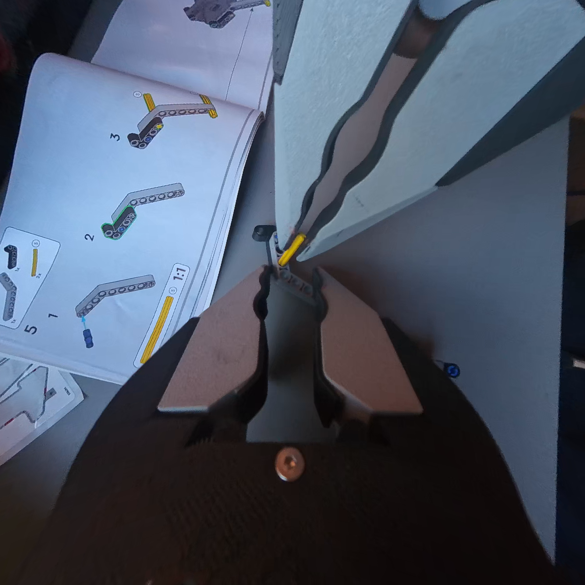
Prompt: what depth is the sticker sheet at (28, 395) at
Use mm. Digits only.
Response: 132

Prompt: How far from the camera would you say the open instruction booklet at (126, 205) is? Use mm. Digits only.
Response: 148

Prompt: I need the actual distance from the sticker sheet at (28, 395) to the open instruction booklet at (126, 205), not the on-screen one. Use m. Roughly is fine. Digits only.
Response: 0.12

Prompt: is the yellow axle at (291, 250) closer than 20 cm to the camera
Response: yes

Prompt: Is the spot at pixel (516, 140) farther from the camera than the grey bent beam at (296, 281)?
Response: no

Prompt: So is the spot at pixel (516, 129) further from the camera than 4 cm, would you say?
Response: yes

